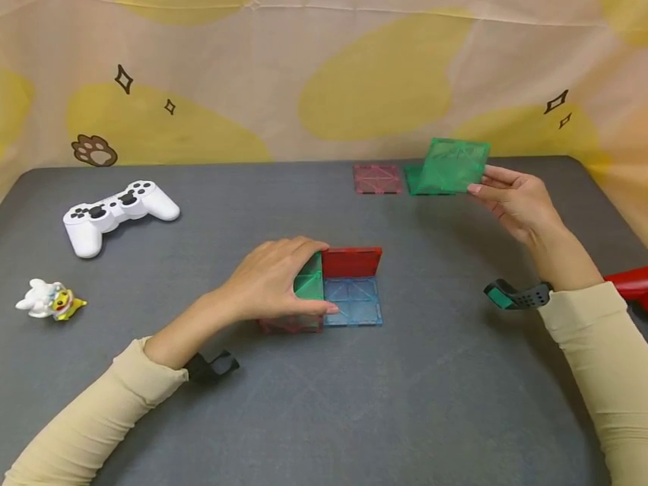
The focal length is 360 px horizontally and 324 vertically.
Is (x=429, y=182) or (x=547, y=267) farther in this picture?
(x=429, y=182)

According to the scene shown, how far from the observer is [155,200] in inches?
21.16

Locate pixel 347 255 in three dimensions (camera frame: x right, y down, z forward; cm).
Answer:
(3.0, 1.7, 44.9)

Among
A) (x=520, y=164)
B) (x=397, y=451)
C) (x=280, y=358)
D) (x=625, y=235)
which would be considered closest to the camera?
(x=397, y=451)

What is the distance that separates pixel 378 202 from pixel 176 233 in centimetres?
32.8

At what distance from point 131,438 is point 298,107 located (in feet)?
1.74

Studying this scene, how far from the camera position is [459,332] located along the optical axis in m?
0.46

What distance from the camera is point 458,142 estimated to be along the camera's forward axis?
0.48m

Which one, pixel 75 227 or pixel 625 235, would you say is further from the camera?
pixel 625 235

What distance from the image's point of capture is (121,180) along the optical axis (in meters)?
0.62

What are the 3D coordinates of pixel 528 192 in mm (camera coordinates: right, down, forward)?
(232, -64, 418)

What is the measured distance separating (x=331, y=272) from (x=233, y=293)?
16.5 centimetres

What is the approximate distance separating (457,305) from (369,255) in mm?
142

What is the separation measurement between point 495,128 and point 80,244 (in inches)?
26.87

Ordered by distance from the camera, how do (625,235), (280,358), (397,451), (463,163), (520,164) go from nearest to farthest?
1. (397,451)
2. (280,358)
3. (463,163)
4. (625,235)
5. (520,164)

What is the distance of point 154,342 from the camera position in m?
0.33

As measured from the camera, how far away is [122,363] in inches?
12.78

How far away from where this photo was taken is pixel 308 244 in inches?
16.24

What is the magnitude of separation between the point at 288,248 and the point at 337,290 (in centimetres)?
12.2

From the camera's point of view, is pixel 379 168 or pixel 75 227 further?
pixel 379 168

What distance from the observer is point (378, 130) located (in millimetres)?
601

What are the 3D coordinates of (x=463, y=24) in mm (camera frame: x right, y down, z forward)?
(180, -312, 460)

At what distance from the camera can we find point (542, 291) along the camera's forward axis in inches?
15.56
